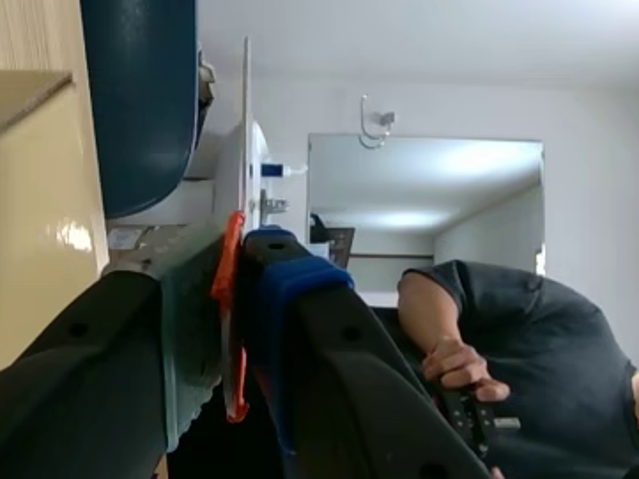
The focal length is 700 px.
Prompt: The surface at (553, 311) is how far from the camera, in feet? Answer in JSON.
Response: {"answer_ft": 3.8}

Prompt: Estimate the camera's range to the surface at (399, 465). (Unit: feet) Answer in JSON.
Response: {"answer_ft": 0.2}

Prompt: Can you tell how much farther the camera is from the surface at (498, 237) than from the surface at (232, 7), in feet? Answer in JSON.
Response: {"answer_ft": 2.7}

